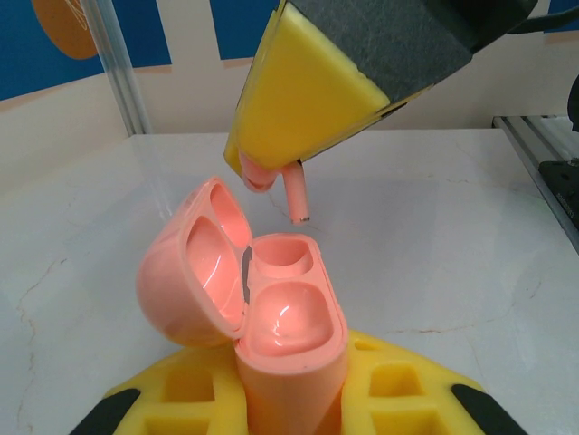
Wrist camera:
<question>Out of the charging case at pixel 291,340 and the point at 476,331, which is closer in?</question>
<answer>The charging case at pixel 291,340</answer>
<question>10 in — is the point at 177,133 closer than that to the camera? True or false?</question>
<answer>False</answer>
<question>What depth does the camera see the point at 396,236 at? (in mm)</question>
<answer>About 339 mm</answer>
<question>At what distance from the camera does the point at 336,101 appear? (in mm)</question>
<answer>About 90 mm</answer>
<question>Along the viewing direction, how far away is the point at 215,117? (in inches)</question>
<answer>About 29.5 in</answer>
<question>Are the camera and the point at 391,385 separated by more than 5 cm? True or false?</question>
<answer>True</answer>
